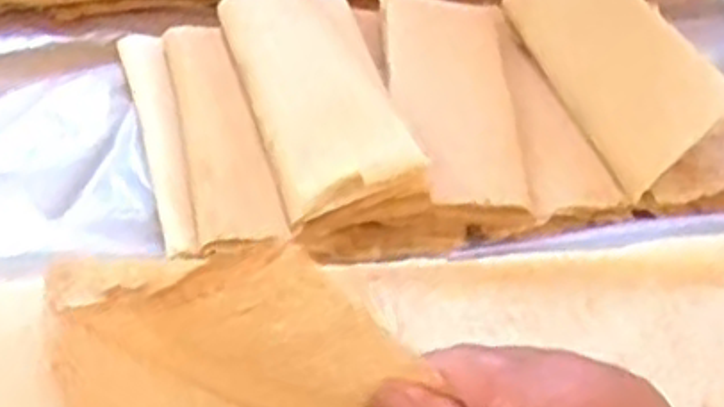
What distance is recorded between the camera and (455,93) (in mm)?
793

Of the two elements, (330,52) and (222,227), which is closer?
(222,227)

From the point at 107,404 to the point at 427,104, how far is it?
0.367 metres

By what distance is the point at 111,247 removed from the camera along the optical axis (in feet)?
2.324

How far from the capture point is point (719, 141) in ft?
2.540

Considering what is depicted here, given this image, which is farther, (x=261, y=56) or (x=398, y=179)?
(x=261, y=56)

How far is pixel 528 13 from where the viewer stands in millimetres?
898

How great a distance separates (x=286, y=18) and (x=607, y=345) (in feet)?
1.301

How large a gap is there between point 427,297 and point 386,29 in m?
0.345

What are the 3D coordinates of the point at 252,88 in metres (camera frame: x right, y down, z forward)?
(-0.084, -0.089, 0.801)

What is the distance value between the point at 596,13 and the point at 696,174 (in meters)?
0.166

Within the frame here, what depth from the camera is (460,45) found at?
33.64 inches

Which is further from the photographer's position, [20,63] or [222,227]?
[20,63]

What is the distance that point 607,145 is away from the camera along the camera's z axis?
789 mm

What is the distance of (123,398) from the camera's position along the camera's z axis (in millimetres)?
501

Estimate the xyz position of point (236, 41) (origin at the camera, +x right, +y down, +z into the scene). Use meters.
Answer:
(-0.101, -0.129, 0.835)

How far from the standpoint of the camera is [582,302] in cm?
58.7

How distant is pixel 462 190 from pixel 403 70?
0.442ft

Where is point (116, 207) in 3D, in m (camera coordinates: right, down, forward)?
(-0.174, 0.003, 0.730)

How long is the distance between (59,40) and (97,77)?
5.8 centimetres

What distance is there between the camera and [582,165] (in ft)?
2.570
